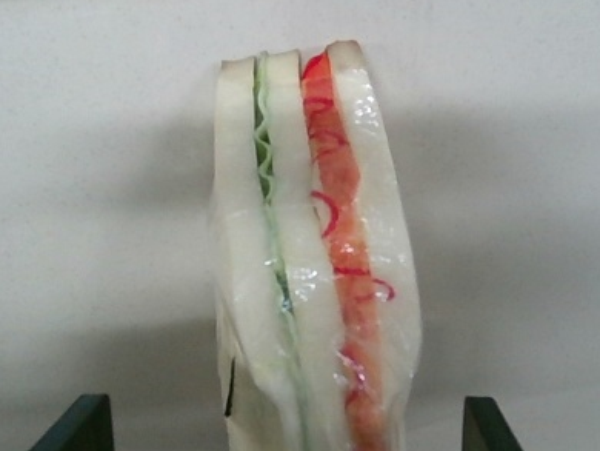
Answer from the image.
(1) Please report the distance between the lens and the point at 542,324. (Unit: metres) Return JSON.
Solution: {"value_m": 0.236}
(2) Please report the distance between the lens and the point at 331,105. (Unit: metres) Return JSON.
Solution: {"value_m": 0.156}
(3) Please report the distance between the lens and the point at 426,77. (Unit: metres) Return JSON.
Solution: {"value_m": 0.203}
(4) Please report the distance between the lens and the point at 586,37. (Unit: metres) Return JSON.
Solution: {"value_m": 0.203}
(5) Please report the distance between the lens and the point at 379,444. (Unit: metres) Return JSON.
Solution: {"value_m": 0.134}
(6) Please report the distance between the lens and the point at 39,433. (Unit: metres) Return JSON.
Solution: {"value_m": 0.231}
